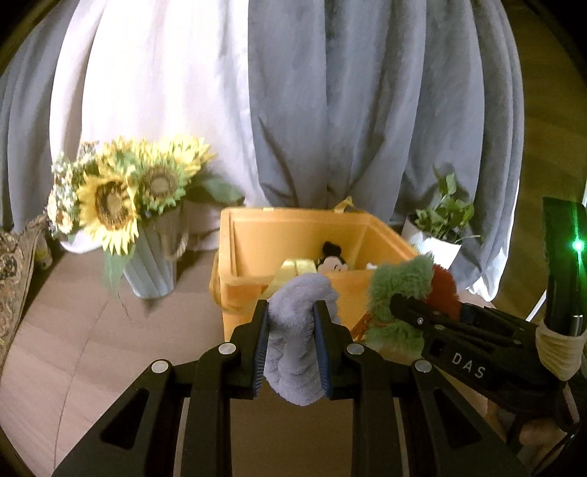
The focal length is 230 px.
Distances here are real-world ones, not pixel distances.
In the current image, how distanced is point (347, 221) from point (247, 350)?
36.8 centimetres

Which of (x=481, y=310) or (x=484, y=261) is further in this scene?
(x=484, y=261)

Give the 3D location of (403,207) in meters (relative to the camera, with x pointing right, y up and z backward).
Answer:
(0.296, 0.112, -0.536)

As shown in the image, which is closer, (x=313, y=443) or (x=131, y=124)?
(x=313, y=443)

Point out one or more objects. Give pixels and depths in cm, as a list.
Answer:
- ribbed vase (150, 264): 29.8 cm
- orange basket (256, 239): 38.1 cm
- pale lavender plush (293, 330): 11.0 cm

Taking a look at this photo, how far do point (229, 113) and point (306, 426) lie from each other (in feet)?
1.592

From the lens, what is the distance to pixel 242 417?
0.685 feet

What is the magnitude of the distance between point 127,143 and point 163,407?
0.322 m

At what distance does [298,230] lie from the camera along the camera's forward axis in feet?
1.289

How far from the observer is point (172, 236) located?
308mm

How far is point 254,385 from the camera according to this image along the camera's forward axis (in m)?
0.064

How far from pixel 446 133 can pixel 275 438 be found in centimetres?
61.3

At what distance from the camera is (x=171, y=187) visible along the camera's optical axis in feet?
0.739

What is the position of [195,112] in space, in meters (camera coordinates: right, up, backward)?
(-0.170, 0.246, -0.325)

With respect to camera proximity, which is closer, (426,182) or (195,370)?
(195,370)

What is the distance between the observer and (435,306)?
0.449 feet

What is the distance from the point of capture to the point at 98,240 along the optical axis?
0.629 feet

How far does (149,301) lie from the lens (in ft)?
1.094
